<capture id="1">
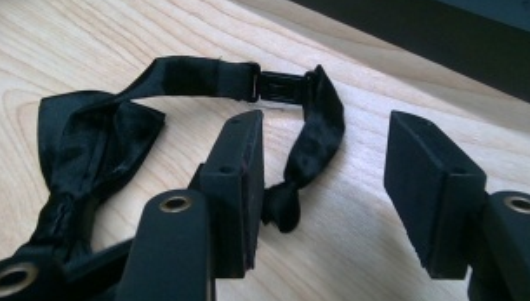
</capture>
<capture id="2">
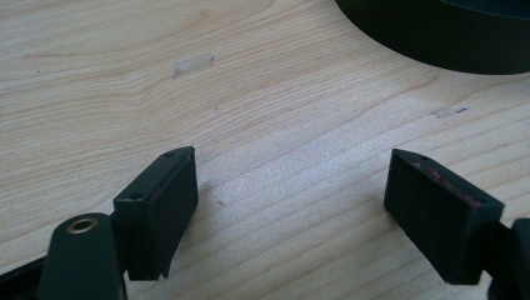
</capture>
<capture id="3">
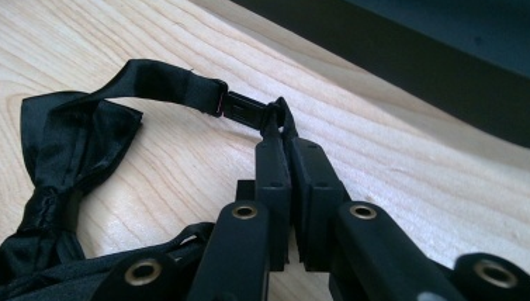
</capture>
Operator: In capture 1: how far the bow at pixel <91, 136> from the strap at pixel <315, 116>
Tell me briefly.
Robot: About 8.6 centimeters apart.
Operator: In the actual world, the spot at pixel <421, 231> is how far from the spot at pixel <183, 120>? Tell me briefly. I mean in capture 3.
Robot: roughly 10.1 centimeters
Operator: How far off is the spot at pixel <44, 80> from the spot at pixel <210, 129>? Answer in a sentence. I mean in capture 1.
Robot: My estimate is 9.2 centimeters.
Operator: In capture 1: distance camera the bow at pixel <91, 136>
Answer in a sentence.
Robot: I'd say 14.7 centimeters.
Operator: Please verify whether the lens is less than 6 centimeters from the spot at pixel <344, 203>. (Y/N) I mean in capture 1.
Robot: N
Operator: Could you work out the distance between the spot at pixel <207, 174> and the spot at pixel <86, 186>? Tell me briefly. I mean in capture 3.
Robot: Roughly 4.7 centimeters in a straight line.
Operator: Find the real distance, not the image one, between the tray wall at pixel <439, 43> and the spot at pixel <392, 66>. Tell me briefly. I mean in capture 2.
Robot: 2.2 centimeters or so.
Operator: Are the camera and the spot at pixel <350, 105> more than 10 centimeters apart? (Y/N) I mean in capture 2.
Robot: Y
